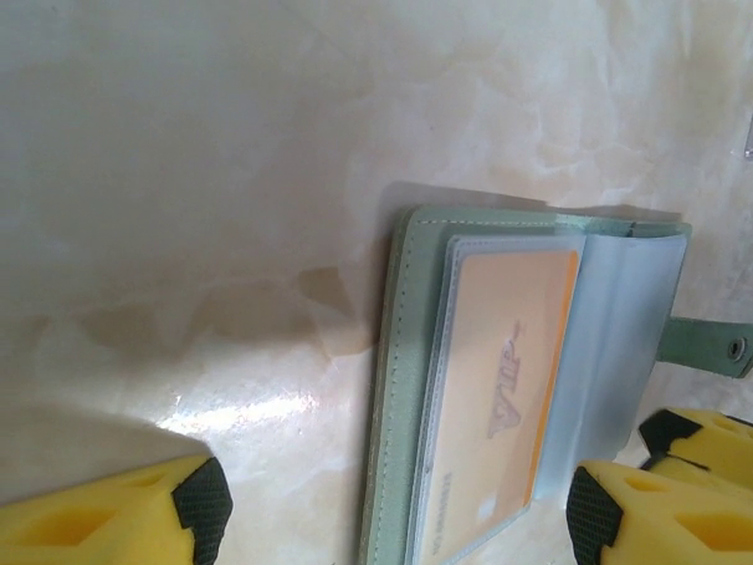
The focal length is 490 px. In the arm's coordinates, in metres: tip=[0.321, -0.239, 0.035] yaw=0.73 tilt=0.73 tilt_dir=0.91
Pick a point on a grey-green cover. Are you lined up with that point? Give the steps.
Grey-green cover: pixel (392, 411)
Going straight down, the gripper lands at: (328, 431)
Offset right in the picture ≈ 0.014 m
Offset up in the picture ≈ 0.002 m
Picture right, in the arm's axes = (cos(yaw), sin(yaw)) = (cos(0.73), sin(0.73)) = (0.745, 0.667)
Picture up, in the arm's axes = (-sin(yaw), cos(yaw)) = (-0.667, 0.745)
Move = offset right * picture right + offset up * picture up = 0.014 * (0.745, 0.667) + 0.002 * (-0.667, 0.745) = (0.009, 0.011) m
Goal = tip + move = (0.321, -0.239) + (0.009, 0.011) = (0.330, -0.228) m
Distance to move = sqrt(0.009^2 + 0.011^2) = 0.014 m
Lined up (within 0.02 m)? 0.014 < 0.02, so yes
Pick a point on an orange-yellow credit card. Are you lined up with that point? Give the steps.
Orange-yellow credit card: pixel (503, 398)
Going straight down, the gripper lands at: (328, 431)
Offset right in the picture ≈ 0.051 m
Offset up in the picture ≈ -0.007 m (measured in the arm's xy plane; from this camera angle, the point appears above the landing spot)
Picture right, in the arm's axes = (cos(yaw), sin(yaw)) = (cos(0.73), sin(0.73)) = (0.745, 0.667)
Picture up, in the arm's axes = (-sin(yaw), cos(yaw)) = (-0.667, 0.745)
Move = offset right * picture right + offset up * picture up = 0.051 * (0.745, 0.667) + (-0.007) * (-0.667, 0.745) = (0.043, 0.029) m
Goal = tip + move = (0.321, -0.239) + (0.043, 0.029) = (0.364, -0.210) m
Distance to move = sqrt(0.043^2 + 0.029^2) = 0.052 m
Lined up (within 0.02 m)? 0.052 >= 0.02, so no
